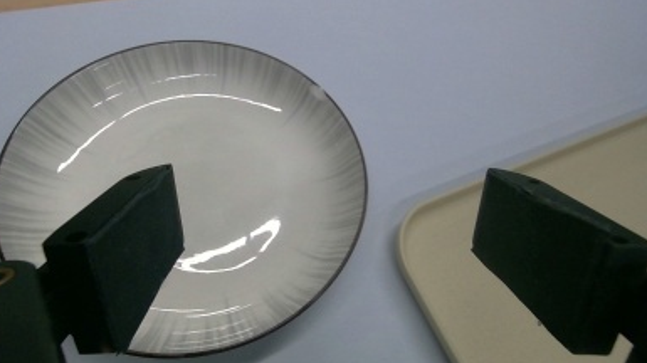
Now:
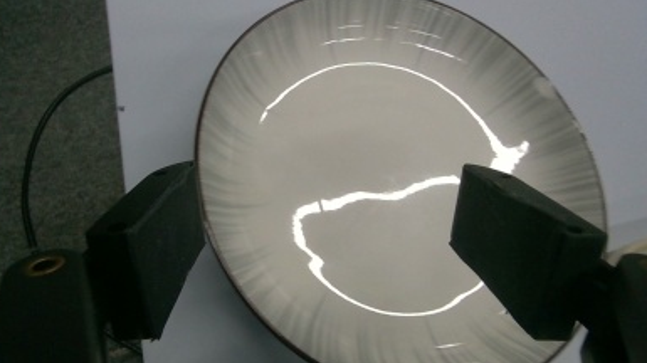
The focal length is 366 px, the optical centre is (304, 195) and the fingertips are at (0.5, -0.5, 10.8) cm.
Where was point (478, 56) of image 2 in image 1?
[267, 78]
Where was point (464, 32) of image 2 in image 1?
[249, 61]
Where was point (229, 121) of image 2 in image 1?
[38, 164]
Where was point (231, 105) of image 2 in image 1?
[37, 150]
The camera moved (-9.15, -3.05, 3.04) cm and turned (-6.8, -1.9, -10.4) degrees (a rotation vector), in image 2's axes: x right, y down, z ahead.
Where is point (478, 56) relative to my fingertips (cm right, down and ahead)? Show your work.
Match in image 1: (267, 78)
Lens distortion: small
With the camera's turn undone = (267, 78) rotated by (6.8, 1.9, 10.4) degrees = (304, 25)
Shift in x = 304 - 478 = -174 px
Pixels from centre = 304 - 304 = 0 px
Depth = (focal length * move right - pixels from centre * move ahead) / shift = (366 * (-9.15) - 0 * 3.04) / (-174) = (-3348.9 - 0) / (-174) = -3348.9 / (-174) = 19.2 cm
Right of the camera = (x - centre x) * depth / focal length = (478 - 304) * 19.2 / 366 = 9.1 cm
Down from the camera = (y - centre y) * depth / focal length = (56 - 195) * 19.2 / 366 = -7.3 cm
From the fingertips = (right, down, depth) - fingertips = (9.1, -7.3, 19.2) - (0.5, -0.5, 10.8) = (8.6, -6.8, 8.4) cm
If I closed now, would that point be between the fingertips? no
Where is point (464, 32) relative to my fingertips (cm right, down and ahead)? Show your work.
Match in image 1: (249, 61)
Lens distortion: small
With the camera's turn undone = (249, 61) rotated by (6.8, 1.9, 10.4) degrees = (289, 3)
Shift in x = 289 - 464 = -175 px
Pixels from centre = 289 - 304 = -15 px
Depth = (focal length * move right - pixels from centre * move ahead) / shift = (366 * (-9.15) - (-15) * 3.04) / (-175) = (-3348.9 - (-45.6)) / (-175) = -3303.3 / (-175) = 18.9 cm
Right of the camera ~ 8.4 cm
Down from the camera ~ -8.5 cm
From the fingertips = (right, down, depth) - fingertips = (8.4, -8.5, 18.9) - (0.5, -0.5, 10.8) = (7.9, -8.0, 8.1) cm
If I closed now, would that point be between the fingertips? no
